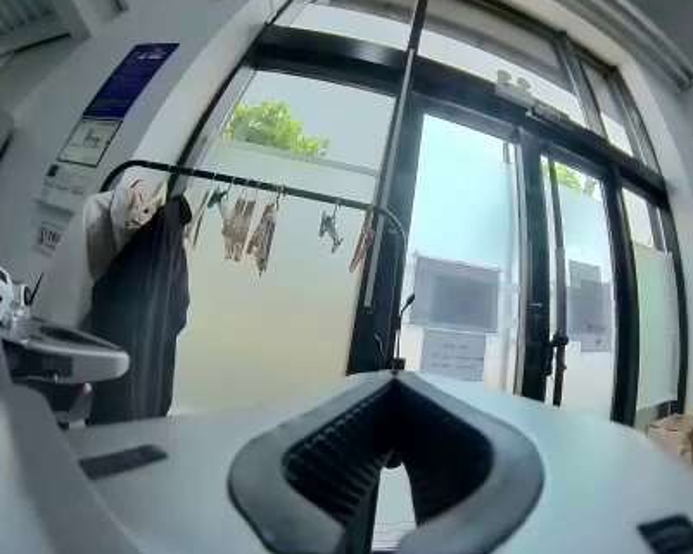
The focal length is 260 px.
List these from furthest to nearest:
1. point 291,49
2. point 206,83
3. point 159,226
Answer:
point 291,49 → point 206,83 → point 159,226

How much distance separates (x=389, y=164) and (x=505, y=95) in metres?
0.960

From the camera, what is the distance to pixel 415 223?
110.6 cm

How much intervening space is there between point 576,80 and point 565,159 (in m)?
1.294

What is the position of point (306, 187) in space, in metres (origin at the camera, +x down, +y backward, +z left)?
(-0.392, -1.124, 0.185)

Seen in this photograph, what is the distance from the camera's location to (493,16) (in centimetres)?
155.4

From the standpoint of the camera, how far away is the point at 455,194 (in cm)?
114.0

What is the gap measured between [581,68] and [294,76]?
2714 mm

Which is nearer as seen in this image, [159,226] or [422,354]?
[159,226]

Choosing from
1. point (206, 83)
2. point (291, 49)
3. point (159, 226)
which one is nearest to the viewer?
point (159, 226)

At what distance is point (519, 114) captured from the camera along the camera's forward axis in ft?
3.824

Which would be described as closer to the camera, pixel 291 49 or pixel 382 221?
pixel 382 221

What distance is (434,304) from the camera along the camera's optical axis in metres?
1.058

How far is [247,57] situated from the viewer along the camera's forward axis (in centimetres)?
111.4

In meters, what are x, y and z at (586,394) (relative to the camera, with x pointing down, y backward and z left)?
(0.696, -1.003, -1.234)

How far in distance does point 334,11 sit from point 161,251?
6.361 ft

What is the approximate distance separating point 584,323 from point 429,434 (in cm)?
159.0

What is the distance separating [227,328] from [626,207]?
245.6 cm

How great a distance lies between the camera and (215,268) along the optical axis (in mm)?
1054

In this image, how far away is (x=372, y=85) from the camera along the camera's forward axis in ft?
3.989

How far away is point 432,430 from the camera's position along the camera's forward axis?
3.39 inches

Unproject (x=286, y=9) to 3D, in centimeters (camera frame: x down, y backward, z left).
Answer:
(-168.2, -119.0, 49.1)
